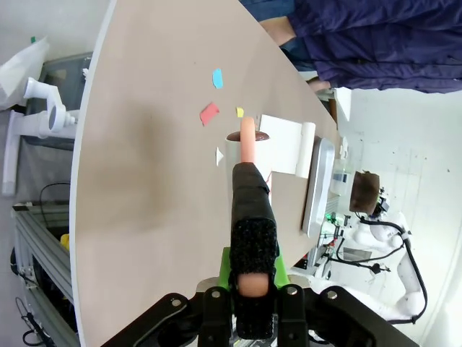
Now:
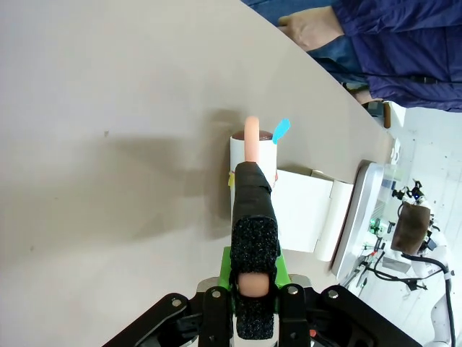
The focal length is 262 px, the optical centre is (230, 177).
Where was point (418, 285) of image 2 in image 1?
[381, 268]
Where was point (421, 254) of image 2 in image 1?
[377, 219]
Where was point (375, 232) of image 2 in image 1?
[333, 222]
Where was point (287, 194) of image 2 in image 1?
[269, 134]
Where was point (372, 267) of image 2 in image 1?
[333, 257]
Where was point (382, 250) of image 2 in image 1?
[342, 237]
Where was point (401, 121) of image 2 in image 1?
[346, 116]
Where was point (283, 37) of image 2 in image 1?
[261, 34]
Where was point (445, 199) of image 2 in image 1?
[397, 190]
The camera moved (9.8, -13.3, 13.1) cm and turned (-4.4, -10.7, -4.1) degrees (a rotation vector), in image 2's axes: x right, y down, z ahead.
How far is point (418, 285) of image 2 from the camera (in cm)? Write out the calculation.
Match in image 1: (381, 268)
Lens distortion: too large to triangulate
Depth: about 186.8 cm
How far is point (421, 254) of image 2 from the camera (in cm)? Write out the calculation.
Match in image 1: (377, 219)
Lens distortion: too large to triangulate
Depth: about 81.4 cm
